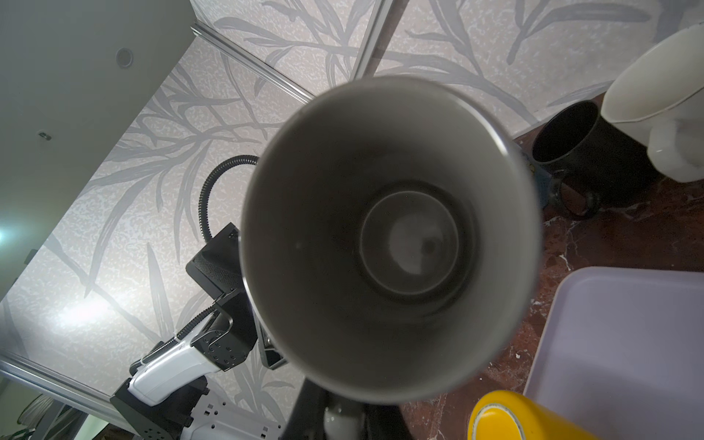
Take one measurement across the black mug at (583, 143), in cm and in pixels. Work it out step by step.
Real span ≈ 12.7 cm
Opposite edges: (567, 107), (611, 204)
Apparent span = sqrt((611 - 567)^2 + (204 - 107)^2) = 107 px
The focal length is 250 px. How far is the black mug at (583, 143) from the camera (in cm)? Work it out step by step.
Depth = focal length * real span / apparent span = 250 * 12.7 / 107 = 29.7 cm
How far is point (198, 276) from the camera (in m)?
0.28
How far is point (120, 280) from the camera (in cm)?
71.0
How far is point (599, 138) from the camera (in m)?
0.27
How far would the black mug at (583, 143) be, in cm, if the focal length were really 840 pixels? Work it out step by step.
Depth = focal length * real span / apparent span = 840 * 12.7 / 107 = 99.7 cm
